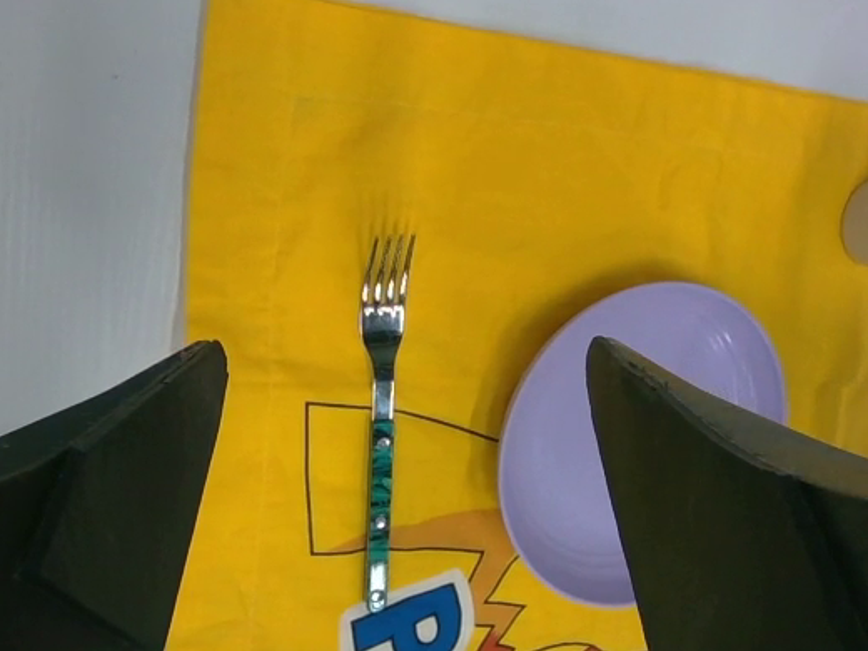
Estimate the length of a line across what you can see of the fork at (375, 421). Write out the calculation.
Physical span ≈ 18.5 cm
Edges: (365, 566), (390, 236)
Span in the image = √((390 − 365)² + (566 − 236)²) = 331 px
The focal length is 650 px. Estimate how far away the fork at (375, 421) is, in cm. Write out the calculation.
Distance = focal length × physical span ÷ span in the image = 650 × 18.5 ÷ 331 = 36.3 cm
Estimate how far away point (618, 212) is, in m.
0.37
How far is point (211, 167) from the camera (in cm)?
30.6
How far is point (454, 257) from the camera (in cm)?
35.0
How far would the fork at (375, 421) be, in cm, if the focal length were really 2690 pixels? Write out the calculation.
Distance = focal length × physical span ÷ span in the image = 2690 × 18.5 ÷ 331 = 150.3 cm
